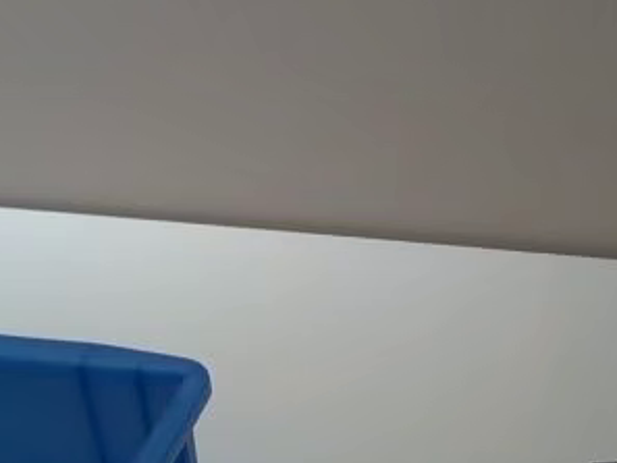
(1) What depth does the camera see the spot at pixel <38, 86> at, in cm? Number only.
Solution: 56.4
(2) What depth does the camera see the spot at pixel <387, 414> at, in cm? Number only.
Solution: 40.0
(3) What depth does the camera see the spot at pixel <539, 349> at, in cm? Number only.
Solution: 43.6
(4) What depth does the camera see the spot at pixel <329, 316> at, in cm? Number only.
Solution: 47.1
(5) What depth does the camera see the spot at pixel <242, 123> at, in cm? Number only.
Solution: 54.0
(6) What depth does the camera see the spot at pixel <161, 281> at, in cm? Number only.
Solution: 51.1
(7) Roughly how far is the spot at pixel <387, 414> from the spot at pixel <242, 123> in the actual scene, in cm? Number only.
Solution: 22.7
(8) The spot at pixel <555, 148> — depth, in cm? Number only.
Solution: 49.4
